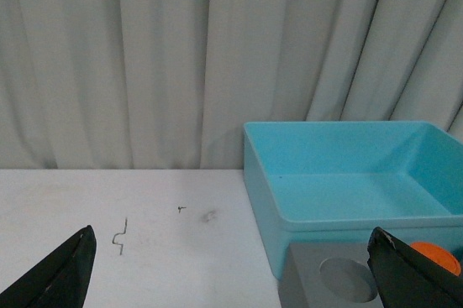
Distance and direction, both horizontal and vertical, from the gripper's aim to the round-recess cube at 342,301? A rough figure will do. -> 12cm to the right; 18cm down
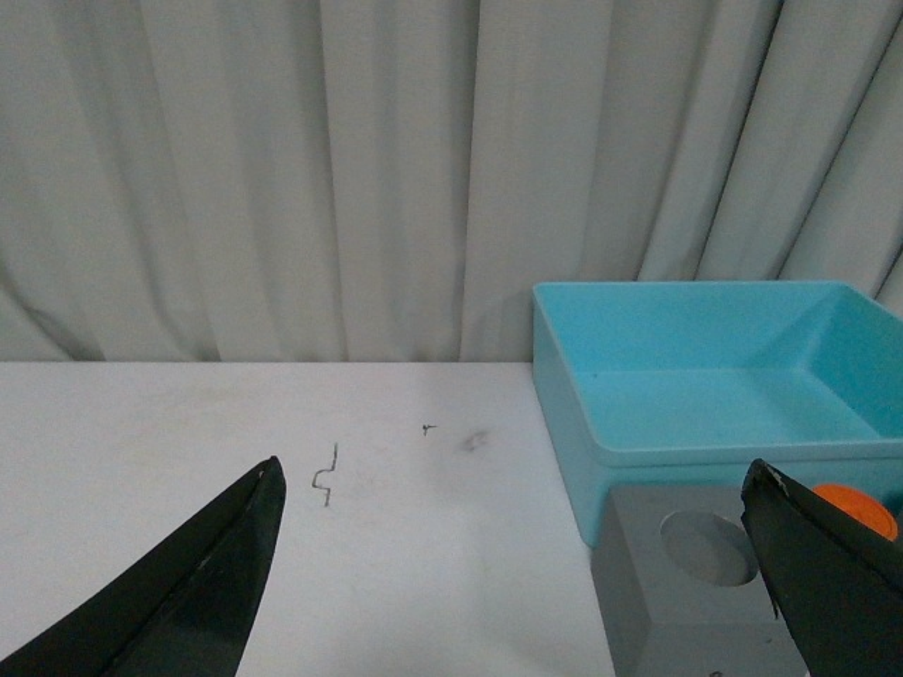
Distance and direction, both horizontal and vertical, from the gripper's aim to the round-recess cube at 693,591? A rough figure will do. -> 11cm to the right; 18cm down
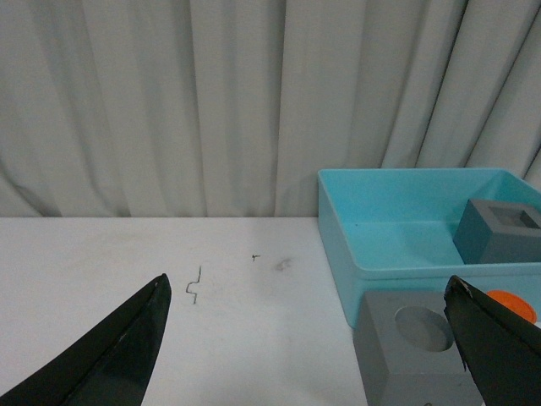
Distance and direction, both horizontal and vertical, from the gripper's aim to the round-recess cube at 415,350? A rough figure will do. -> 11cm to the right; 18cm down
